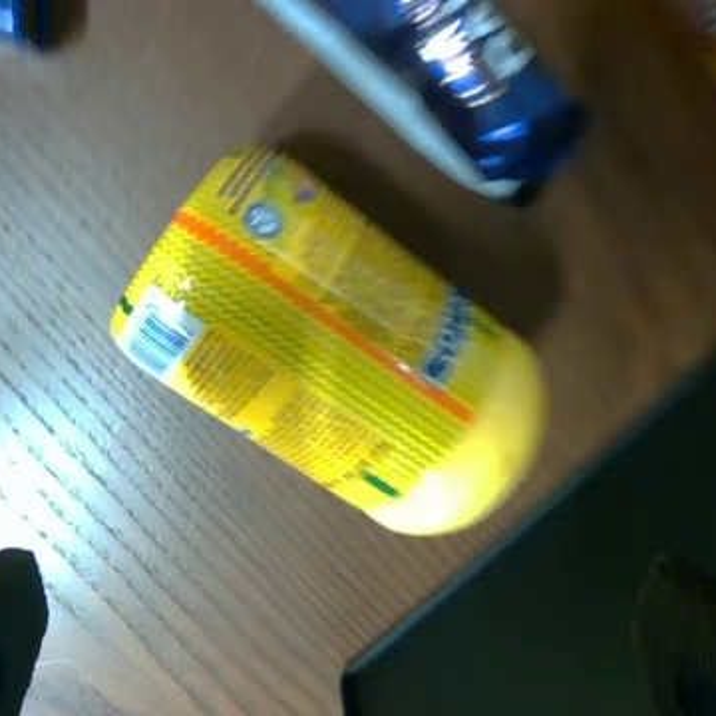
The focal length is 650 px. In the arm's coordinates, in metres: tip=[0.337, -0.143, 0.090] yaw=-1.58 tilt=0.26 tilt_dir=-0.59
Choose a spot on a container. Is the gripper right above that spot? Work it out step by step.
Container: at (287, 319)
Where the gripper would land: (299, 461)
Gap right in the picture ≈ -0.002 m
Gap up in the picture ≈ 0.032 m
Picture right, in the arm's axes = (cos(yaw), sin(yaw)) = (cos(-1.58), sin(-1.58)) = (-0.009, -1.000)
Picture up, in the arm's axes = (-sin(yaw), cos(yaw)) = (1.000, -0.009)
Move = gap right * picture right + gap up * picture up = -0.002 * (-0.009, -1.000) + 0.032 * (1.000, -0.009) = (0.032, 0.002) m
Target = tip + move = (0.337, -0.143) + (0.032, 0.002) = (0.369, -0.141) m
Distance to move = sqrt(0.032^2 + 0.002^2) = 0.032 m
Lined up (within 0.02 m)? 0.032 >= 0.02, so no
